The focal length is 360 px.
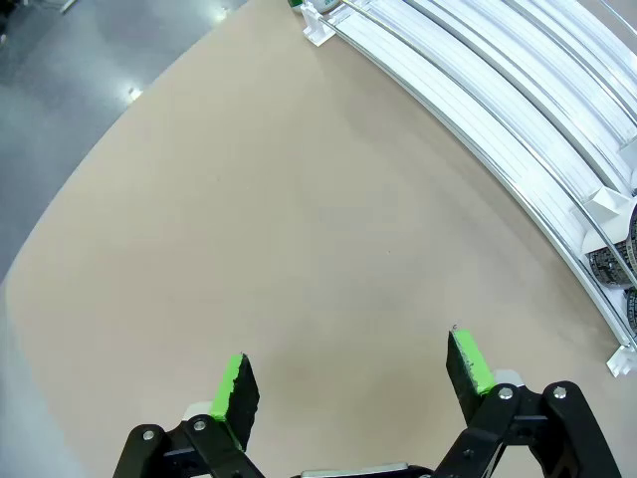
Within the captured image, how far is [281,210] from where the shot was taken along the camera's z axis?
265 millimetres

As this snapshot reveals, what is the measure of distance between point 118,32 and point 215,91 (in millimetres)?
1900

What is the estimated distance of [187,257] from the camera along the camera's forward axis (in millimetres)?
278

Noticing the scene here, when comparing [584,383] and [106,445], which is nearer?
[584,383]

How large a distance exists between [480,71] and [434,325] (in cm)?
19.4

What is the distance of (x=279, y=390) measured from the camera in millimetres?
250

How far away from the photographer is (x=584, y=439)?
65 millimetres

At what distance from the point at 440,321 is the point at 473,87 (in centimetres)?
17.4

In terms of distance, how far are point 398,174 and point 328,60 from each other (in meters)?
0.115

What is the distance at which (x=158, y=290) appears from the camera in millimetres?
281

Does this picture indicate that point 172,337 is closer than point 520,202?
No

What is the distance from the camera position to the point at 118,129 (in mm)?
313

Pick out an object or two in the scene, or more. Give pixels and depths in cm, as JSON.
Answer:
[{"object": "rack", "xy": [478, 110], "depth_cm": 23.5}]

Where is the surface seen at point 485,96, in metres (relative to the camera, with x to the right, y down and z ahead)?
(0.125, -0.109, 0.235)

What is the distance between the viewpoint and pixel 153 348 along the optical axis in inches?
10.89

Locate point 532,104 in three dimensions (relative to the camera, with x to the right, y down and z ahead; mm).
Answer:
(164, -105, 227)

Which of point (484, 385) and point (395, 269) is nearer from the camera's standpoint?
point (484, 385)

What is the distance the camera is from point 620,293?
0.195 metres
